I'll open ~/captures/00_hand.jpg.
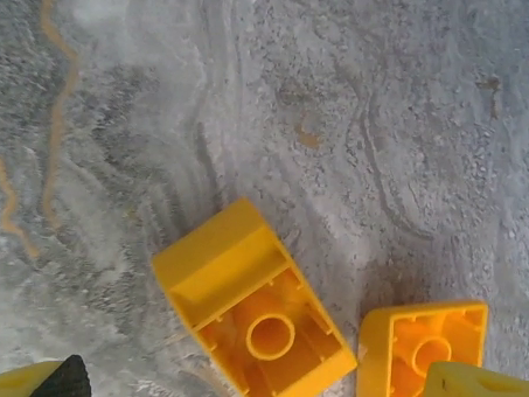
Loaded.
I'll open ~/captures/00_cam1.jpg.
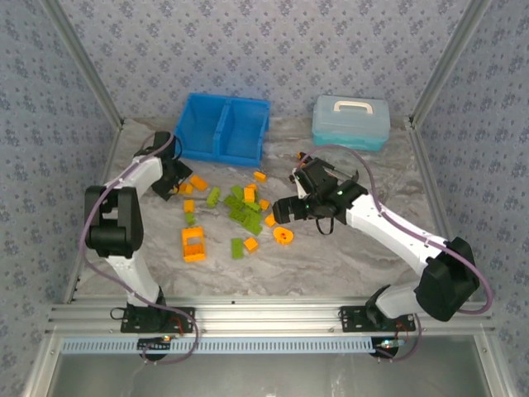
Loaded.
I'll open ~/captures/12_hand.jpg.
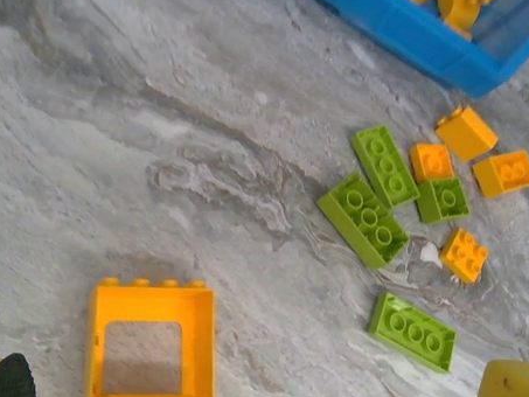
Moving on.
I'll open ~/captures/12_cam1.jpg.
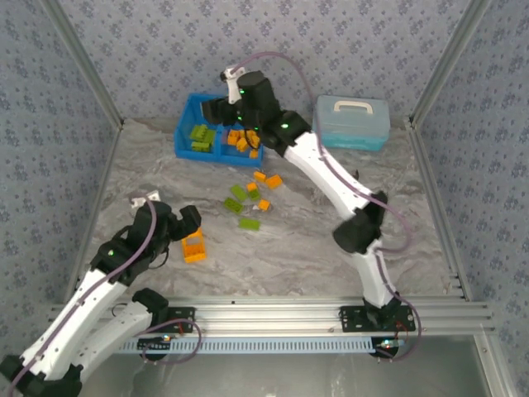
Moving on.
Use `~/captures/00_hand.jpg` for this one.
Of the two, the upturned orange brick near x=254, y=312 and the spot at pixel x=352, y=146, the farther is the spot at pixel x=352, y=146.
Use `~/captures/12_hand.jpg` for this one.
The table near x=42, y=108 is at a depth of 279 mm.
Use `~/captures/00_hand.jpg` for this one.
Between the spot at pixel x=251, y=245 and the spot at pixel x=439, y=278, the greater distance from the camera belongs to the spot at pixel x=439, y=278.
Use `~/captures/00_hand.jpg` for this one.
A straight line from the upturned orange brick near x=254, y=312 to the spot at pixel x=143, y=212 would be 42 mm long.
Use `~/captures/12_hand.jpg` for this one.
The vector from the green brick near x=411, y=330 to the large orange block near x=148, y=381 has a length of 184 mm.
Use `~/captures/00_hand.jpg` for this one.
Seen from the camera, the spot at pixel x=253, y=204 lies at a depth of 136 mm.
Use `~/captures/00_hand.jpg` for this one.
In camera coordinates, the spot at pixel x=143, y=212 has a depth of 128 mm.
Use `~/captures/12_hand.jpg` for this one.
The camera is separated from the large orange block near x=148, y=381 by 252 mm.
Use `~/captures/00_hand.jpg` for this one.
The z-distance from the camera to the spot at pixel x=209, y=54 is 126 mm.
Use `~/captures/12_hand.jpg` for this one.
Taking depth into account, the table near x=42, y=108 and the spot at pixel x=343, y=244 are 221 mm apart.
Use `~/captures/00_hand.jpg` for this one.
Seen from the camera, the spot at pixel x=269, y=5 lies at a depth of 128 mm.
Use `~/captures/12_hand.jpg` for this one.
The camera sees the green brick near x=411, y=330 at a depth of 325 mm.
